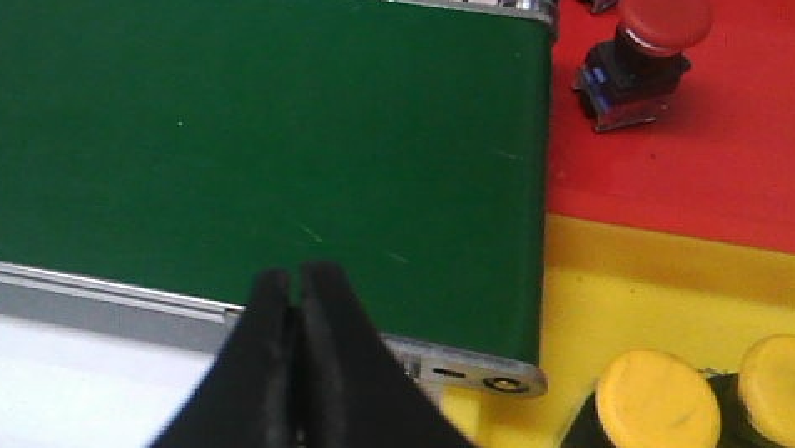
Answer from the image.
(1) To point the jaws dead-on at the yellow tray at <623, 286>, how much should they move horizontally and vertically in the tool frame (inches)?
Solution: right by 5.6 in and down by 5.1 in
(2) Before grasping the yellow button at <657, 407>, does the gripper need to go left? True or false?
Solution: false
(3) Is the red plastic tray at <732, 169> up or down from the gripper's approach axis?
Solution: down
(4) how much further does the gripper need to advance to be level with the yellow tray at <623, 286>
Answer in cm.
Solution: 21.6 cm
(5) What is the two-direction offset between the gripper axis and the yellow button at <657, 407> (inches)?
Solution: right by 4.4 in and down by 4.4 in
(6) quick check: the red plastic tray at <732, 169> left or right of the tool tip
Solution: right
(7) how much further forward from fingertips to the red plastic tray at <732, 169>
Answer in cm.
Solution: 26.1 cm
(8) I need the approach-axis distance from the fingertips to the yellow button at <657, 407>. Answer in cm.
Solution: 11.7 cm
